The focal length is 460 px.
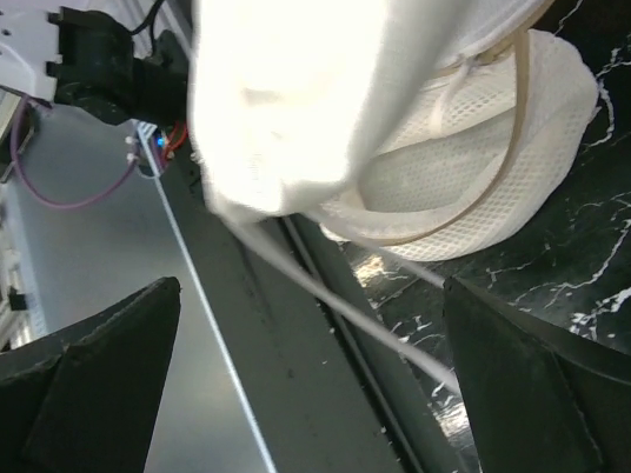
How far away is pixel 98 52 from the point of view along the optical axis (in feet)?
1.352

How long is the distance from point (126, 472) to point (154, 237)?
1.507 ft

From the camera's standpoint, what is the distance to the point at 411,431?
34.2 cm

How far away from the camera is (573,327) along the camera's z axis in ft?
0.923

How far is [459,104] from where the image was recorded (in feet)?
0.927

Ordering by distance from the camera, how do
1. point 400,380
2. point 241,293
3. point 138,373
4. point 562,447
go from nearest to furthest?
point 562,447, point 138,373, point 400,380, point 241,293

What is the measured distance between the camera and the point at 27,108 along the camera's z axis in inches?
31.35

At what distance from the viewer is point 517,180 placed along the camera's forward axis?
28.8 centimetres

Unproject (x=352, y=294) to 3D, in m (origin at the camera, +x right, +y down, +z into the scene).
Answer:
(0.030, 0.047, 0.379)

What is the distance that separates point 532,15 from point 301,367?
0.313 m

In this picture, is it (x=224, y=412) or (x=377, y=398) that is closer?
(x=377, y=398)

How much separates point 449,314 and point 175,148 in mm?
438

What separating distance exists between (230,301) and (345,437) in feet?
0.551

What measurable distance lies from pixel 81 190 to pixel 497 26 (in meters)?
0.585

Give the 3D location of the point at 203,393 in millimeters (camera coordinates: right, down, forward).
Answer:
(-115, 161, 472)

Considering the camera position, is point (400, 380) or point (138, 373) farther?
point (400, 380)

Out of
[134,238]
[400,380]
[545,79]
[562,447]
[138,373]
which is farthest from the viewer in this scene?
[134,238]

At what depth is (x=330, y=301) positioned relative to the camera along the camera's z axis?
391 millimetres

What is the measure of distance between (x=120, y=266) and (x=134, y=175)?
4.57 inches

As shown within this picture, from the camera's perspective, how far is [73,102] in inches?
16.38

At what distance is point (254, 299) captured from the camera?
43.7cm

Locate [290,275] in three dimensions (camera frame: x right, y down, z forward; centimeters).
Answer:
(-2.3, 3.5, 41.5)

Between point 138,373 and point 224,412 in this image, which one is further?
point 224,412
